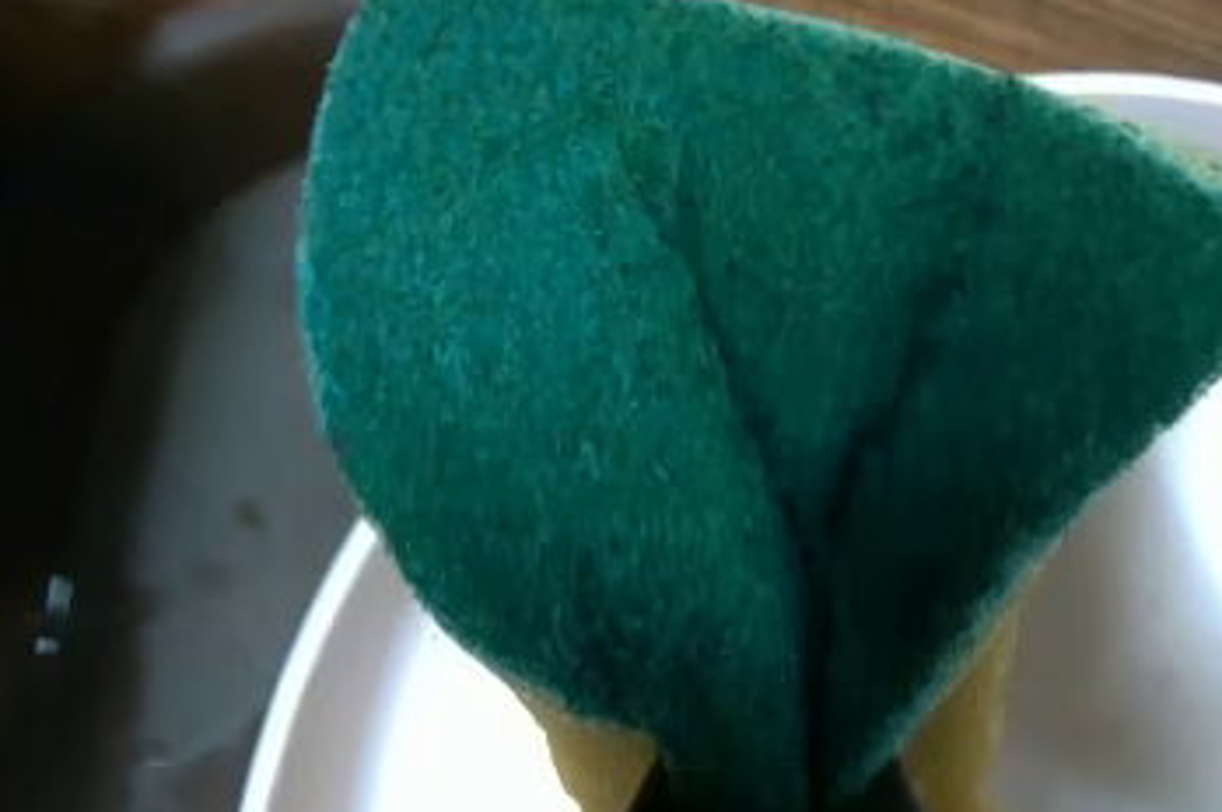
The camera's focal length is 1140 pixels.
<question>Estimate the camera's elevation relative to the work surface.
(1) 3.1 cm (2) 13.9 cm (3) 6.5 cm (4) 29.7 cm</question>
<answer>2</answer>
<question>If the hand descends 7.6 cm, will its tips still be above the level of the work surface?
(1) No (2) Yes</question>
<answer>1</answer>
